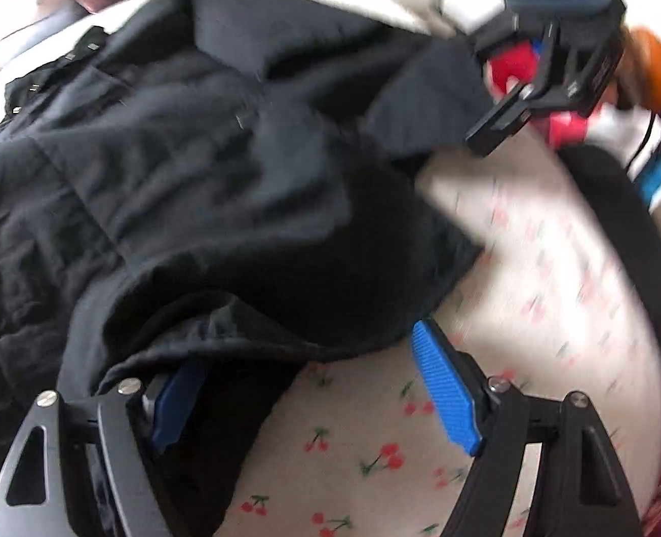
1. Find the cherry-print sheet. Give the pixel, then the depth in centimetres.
(355,470), 11.4 cm
